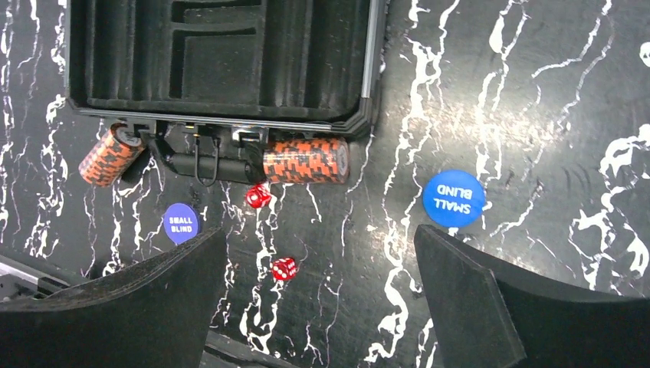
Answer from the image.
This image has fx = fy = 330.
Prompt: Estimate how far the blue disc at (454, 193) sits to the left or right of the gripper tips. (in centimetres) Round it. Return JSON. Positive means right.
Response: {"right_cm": 12}

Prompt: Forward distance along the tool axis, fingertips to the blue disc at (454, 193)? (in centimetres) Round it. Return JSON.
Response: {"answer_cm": 9}

